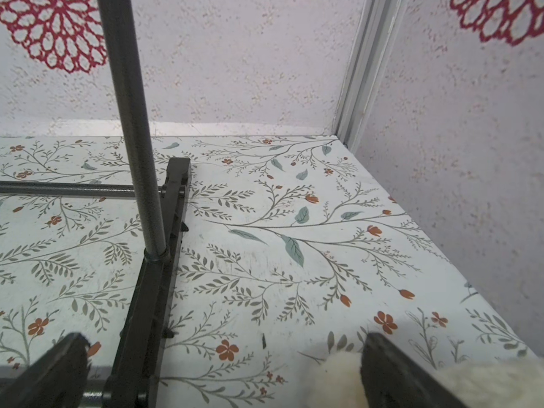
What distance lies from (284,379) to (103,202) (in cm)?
24.4

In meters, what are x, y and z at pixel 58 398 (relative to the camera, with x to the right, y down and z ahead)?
(-0.061, 0.052, 0.074)

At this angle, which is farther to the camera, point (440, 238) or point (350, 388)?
point (440, 238)

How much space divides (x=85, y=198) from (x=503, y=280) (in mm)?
447

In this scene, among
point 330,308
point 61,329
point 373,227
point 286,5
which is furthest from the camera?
point 286,5

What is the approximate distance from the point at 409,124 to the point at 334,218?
176 mm

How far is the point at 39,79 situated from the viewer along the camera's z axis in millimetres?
377

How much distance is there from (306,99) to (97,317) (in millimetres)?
457

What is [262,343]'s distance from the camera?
213mm

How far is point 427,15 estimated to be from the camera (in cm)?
37.3

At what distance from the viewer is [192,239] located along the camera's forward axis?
0.276 m

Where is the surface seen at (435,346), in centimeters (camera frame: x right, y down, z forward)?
(11.6, 9.7, 23.6)

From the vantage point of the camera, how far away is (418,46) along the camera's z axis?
0.388 meters

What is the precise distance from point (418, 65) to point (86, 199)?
0.438 m

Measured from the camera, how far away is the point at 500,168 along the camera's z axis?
0.324 metres

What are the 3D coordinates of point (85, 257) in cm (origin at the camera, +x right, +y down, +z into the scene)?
(-17.0, 4.6, 23.6)

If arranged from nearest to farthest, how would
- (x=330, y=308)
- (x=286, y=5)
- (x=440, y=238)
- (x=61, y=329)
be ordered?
(x=61, y=329) < (x=330, y=308) < (x=440, y=238) < (x=286, y=5)

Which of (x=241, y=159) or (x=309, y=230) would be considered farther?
(x=241, y=159)

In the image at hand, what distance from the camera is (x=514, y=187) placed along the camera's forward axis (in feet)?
1.033

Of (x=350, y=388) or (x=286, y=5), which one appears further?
(x=286, y=5)

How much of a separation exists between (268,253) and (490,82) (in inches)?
10.85

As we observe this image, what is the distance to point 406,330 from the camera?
0.796ft

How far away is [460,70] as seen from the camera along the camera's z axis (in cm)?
34.5
